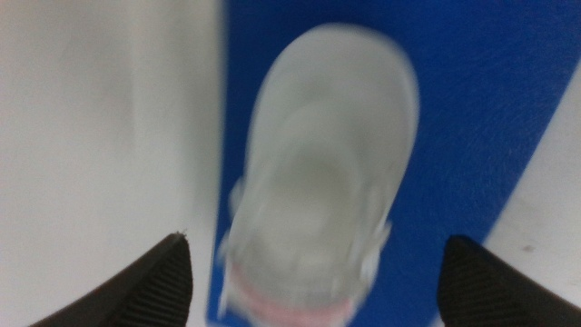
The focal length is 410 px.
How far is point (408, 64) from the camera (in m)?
0.13
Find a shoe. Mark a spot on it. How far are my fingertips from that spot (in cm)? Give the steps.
Where the fingertips would meet: pixel (309, 276), depth: about 11.9 cm
Shoe: pixel (317, 173), depth: about 15.2 cm
Forward = object depth - fingertip depth = 15.2 - 11.9 = 3.3 cm
Right of the fingertips: about 0.5 cm
Down from the fingertips: about -2.9 cm
Distance = sqrt(forward^2 + right^2 + down^2) = sqrt(3.3^2 + 0.5^2 + (-2.9)^2) = 4.4 cm
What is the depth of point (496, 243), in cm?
15.1
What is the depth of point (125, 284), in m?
0.09
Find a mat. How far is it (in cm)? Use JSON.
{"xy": [472, 108], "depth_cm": 13.2}
